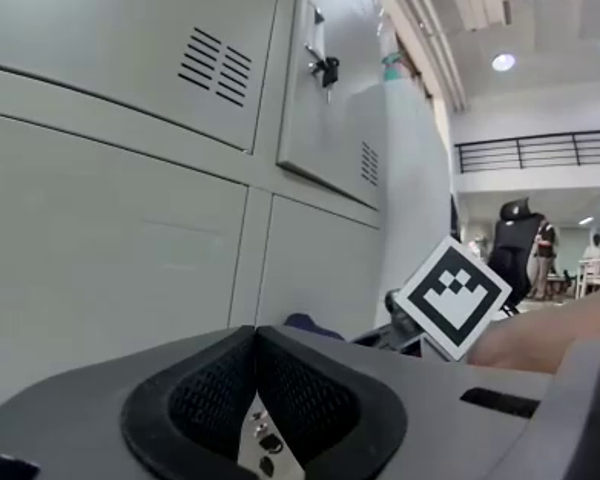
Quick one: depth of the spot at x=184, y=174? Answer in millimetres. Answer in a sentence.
The estimated depth of the spot at x=184, y=174 from the camera is 154 mm.
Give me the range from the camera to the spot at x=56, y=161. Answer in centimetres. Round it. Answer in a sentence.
The distance between the lens and the spot at x=56, y=161 is 9 cm.
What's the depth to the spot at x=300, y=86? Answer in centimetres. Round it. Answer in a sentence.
The range from the camera to the spot at x=300, y=86 is 24 cm.
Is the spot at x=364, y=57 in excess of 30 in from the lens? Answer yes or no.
no
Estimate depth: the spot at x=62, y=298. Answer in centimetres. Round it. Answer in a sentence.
The depth of the spot at x=62, y=298 is 10 cm.
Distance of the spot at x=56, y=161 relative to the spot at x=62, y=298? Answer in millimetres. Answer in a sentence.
The real-world distance between the spot at x=62, y=298 and the spot at x=56, y=161 is approximately 87 mm.
